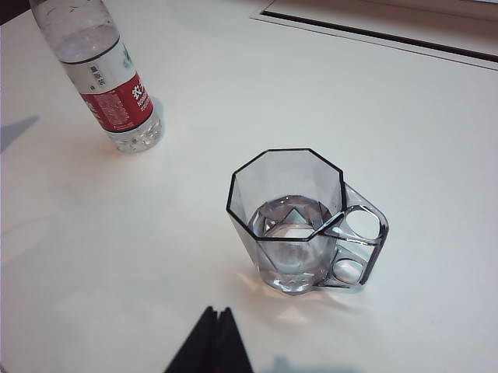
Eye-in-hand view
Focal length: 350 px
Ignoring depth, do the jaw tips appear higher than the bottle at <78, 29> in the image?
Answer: No.
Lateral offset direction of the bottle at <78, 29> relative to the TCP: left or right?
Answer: Left, judging by the image.
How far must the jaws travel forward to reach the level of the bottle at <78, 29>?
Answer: 271 mm from the fingertips.
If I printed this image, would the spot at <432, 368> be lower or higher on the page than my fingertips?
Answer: In the image, the spot at <432, 368> appears lower than the fingertips.
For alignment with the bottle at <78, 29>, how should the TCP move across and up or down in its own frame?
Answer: You'd move 149 mm to the left and 36 mm up.
